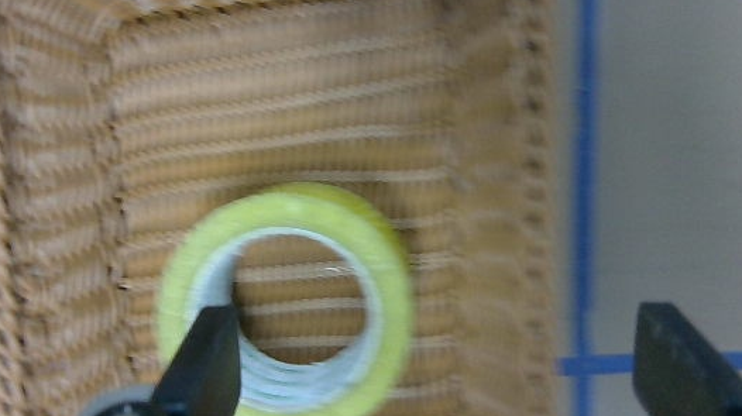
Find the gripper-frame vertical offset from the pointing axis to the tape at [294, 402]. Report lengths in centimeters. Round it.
Down 9 cm
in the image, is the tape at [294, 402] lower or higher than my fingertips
Lower
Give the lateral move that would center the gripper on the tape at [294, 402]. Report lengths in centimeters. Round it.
Left 6 cm
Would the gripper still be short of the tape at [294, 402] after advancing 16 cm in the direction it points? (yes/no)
No
